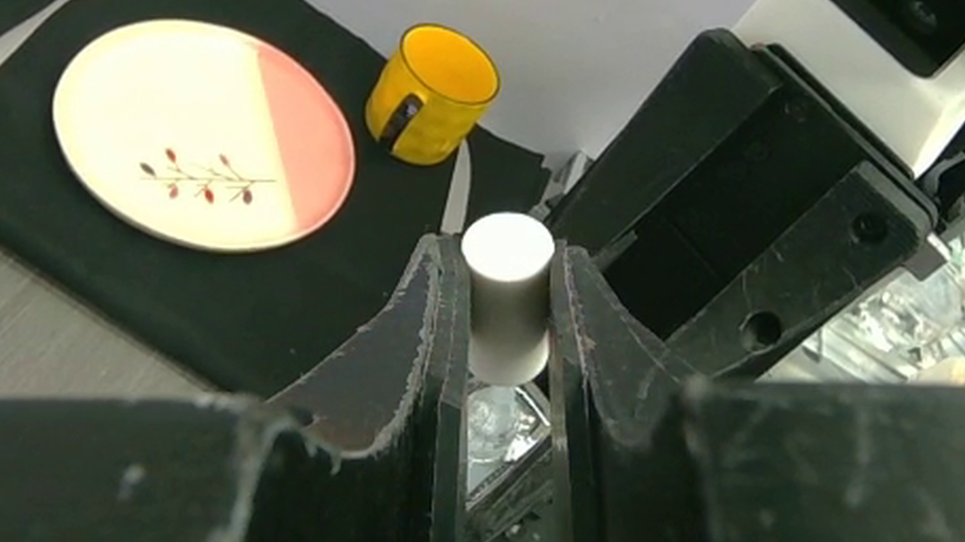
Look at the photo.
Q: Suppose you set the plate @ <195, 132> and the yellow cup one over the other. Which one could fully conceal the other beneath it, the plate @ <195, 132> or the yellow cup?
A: The plate
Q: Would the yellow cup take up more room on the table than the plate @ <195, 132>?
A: No
